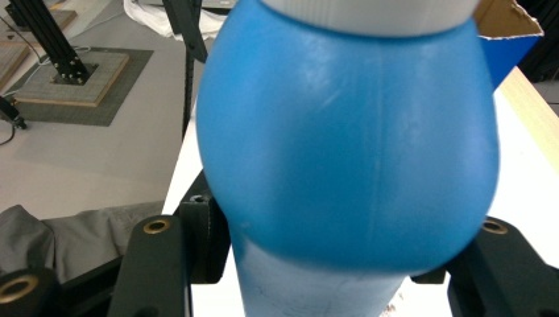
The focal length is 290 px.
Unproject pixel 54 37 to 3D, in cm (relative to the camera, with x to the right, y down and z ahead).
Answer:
(-99.2, -53.2, 125.7)

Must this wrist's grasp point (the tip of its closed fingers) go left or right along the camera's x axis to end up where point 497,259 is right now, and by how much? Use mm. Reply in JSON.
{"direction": "right", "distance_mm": 38}

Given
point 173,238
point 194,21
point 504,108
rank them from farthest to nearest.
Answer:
point 504,108
point 194,21
point 173,238

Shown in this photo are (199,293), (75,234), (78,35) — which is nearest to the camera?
(199,293)

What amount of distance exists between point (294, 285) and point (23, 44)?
2.15 meters

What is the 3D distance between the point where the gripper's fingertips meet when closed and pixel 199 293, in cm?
23.0

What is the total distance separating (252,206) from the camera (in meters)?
0.05

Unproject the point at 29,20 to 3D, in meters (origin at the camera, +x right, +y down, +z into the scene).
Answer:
(-1.030, -0.568, 1.179)

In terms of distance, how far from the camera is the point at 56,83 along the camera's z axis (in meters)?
1.39

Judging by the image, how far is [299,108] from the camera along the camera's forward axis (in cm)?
4.6

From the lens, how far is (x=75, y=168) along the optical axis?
1143 millimetres

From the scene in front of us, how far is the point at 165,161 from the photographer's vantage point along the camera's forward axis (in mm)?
1168

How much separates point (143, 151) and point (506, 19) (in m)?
1.21

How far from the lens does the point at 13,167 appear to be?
3.761 ft

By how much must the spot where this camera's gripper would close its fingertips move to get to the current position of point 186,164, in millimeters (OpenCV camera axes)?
(-131, 2, 265)

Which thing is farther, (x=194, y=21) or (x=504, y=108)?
(x=504, y=108)

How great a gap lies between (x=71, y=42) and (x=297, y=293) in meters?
2.10

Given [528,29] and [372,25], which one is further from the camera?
[528,29]

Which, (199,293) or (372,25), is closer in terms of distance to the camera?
(372,25)

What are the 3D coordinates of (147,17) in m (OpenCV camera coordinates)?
(-0.795, -0.844, 1.714)

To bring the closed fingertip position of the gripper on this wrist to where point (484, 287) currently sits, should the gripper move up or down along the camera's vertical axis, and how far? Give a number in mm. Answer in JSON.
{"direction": "down", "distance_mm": 20}

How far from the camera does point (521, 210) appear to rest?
1.126 ft

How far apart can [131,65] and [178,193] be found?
4.782 feet

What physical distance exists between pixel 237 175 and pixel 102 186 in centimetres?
124.9

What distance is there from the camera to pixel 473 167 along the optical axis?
0.05 metres

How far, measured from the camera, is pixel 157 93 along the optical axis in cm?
140.2

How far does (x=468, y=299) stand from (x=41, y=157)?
1507mm
